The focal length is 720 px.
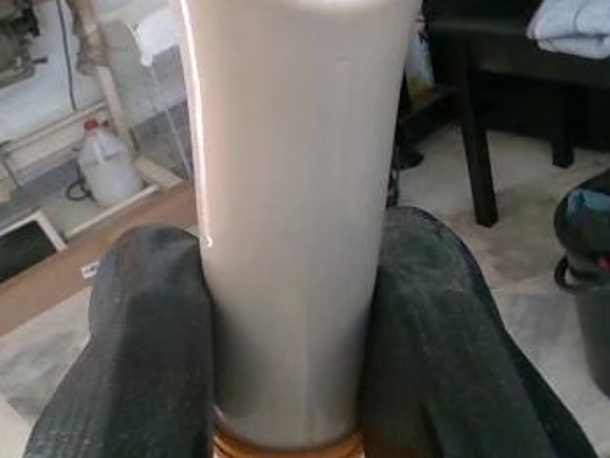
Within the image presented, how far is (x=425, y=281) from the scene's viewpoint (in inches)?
3.25

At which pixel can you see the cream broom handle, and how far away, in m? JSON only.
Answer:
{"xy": [295, 150], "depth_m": 0.070}

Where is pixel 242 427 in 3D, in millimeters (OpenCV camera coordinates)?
(-8, 26, 92)

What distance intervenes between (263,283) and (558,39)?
3.486 feet

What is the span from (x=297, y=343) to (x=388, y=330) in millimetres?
10

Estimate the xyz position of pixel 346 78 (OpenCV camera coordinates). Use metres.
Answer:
(0.004, -0.014, 0.067)

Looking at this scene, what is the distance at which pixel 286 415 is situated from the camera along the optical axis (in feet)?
0.293

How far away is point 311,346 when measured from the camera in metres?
0.083

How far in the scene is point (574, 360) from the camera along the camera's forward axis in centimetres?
113.1

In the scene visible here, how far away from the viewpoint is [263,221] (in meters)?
0.074

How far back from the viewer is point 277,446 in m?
0.093

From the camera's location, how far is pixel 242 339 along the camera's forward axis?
0.083 m

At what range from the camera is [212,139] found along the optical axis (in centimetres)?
7.2
